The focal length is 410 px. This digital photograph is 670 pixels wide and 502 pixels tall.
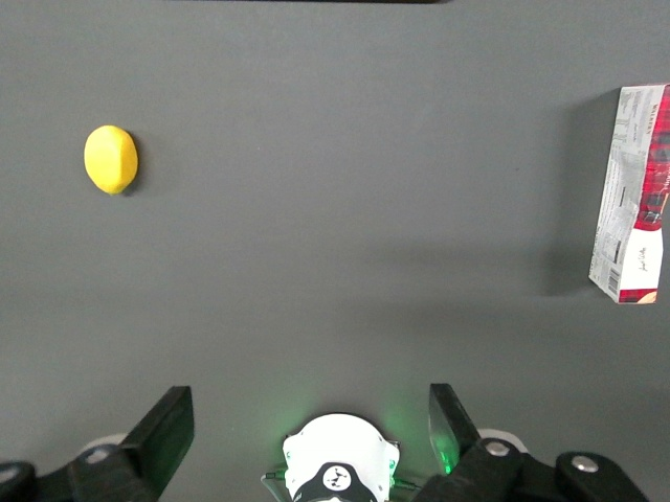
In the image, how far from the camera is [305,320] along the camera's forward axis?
60.9cm

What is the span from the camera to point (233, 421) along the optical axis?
68.7 centimetres

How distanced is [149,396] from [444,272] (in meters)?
0.527

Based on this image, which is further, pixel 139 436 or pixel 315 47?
pixel 315 47

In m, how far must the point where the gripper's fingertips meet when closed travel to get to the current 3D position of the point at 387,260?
0.414

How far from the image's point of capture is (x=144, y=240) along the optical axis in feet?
1.913

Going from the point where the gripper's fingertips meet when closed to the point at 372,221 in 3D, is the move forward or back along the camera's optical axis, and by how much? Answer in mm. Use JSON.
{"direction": "forward", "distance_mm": 385}

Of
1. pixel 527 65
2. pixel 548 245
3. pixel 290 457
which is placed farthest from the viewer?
pixel 290 457

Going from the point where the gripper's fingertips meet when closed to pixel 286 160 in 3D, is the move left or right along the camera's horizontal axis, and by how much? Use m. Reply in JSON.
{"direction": "left", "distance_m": 0.055}

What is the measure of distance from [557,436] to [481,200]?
419mm

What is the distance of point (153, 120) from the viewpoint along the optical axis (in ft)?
1.720

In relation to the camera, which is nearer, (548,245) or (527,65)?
(527,65)

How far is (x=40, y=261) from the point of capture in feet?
1.994

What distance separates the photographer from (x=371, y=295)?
1.927 ft

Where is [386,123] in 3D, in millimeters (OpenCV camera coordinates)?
(61, -165, 506)

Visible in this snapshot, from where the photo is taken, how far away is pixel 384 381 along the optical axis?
2.093 ft

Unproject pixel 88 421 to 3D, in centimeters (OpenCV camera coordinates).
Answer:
(-44.0, 29.2, 71.1)

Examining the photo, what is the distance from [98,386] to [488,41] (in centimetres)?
77.6

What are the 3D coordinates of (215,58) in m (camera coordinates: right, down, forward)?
(-0.150, -0.243, 0.494)

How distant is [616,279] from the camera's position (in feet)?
1.607

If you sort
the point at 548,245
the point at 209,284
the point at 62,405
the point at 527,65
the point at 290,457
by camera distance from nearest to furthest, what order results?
the point at 527,65, the point at 548,245, the point at 209,284, the point at 290,457, the point at 62,405

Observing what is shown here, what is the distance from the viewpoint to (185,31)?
487 millimetres

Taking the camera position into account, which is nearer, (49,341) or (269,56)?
(269,56)

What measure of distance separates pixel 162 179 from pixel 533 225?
502 mm

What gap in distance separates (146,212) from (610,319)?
2.223 ft

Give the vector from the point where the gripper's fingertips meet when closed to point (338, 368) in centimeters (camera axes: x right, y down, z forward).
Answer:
(1.3, 12.3, 47.2)

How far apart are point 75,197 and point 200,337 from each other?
0.880 feet
